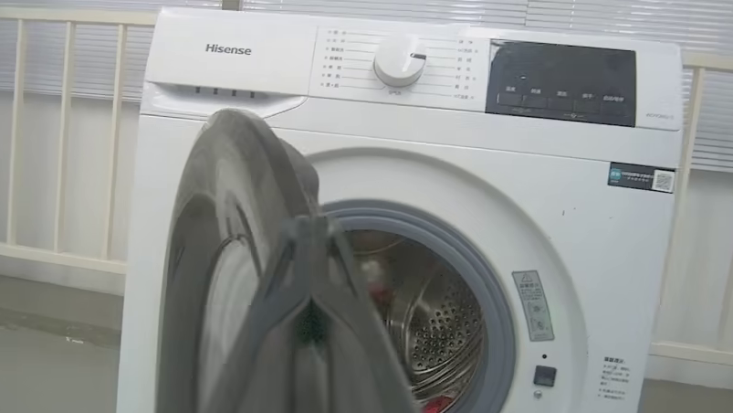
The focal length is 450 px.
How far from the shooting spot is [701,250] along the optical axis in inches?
54.67

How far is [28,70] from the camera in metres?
1.11

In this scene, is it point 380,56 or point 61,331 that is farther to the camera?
point 61,331

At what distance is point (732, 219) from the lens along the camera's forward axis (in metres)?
1.37

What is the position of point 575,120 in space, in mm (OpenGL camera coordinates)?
(220, 92, -491)

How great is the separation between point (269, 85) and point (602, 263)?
0.41 metres

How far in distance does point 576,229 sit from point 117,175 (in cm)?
109.8

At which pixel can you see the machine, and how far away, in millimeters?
(455, 111), 493 millimeters

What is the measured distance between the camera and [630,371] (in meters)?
0.51

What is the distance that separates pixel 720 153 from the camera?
1257mm

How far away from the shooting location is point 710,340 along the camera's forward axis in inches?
56.28

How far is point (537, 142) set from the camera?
1.612ft

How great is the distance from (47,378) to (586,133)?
1.24 m

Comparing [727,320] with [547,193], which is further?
[727,320]

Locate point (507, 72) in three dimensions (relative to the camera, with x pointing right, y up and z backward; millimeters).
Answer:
(153, 146, -493)

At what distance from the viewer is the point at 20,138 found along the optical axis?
1104 millimetres

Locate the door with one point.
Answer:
(217, 220)

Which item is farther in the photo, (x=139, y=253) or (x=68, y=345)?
(x=68, y=345)

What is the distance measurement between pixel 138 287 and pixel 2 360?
88.1 cm
